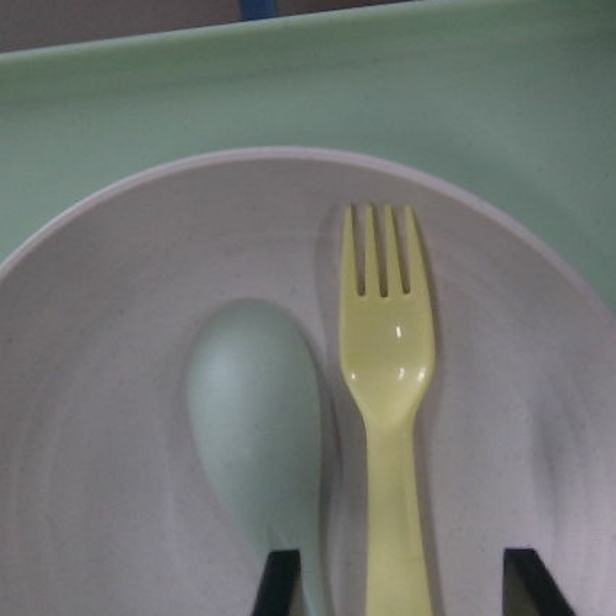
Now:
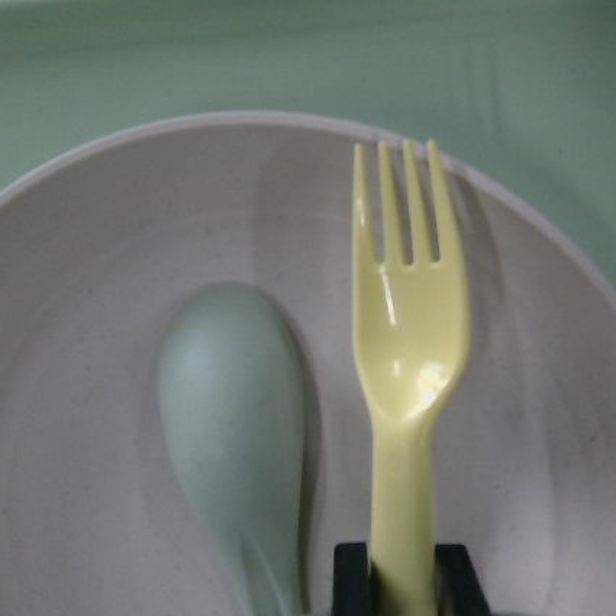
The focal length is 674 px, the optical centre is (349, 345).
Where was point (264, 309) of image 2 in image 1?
[280, 321]
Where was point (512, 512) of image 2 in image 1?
[513, 497]
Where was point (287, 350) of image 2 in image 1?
[303, 357]
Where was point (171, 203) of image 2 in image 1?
[194, 230]
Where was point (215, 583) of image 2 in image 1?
[244, 574]
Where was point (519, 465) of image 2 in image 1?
[517, 454]
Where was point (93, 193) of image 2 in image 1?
[124, 224]
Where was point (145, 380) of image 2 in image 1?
[174, 390]
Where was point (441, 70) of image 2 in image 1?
[431, 99]
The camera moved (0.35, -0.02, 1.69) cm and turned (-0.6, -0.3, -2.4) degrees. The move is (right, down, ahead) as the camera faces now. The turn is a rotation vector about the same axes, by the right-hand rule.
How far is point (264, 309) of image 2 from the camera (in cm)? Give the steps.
In image 1: (280, 321)
Lens distortion: small
Corrected for the turn = (280, 321) rotated by (0.6, 0.3, 2.4) degrees = (285, 311)
Parallax in x = 285 - 264 = 21 px
Pixels from centre = 285 - 349 = -64 px
Depth = (focal length * move right - pixels from centre * move ahead) / parallax = (674 * 0.35 - (-64) * 1.69) / 21 = (235.9 - (-108.16)) / 21 = 344.06 / 21 = 16.4 cm
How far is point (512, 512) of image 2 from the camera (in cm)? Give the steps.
In image 1: (513, 497)
Lens distortion: small
Corrected for the turn = (513, 497) rotated by (0.6, 0.3, 2.4) degrees = (510, 497)
Parallax in y = 497 - 512 = -15 px
Pixels from centre = 497 - 345 = 152 px
Depth = (focal length * move down - pixels from centre * move ahead) / parallax = (674 * (-0.02) - 152 * 1.69) / (-15) = (-13.48 - 256.88) / (-15) = -270.36 / (-15) = 18.0 cm
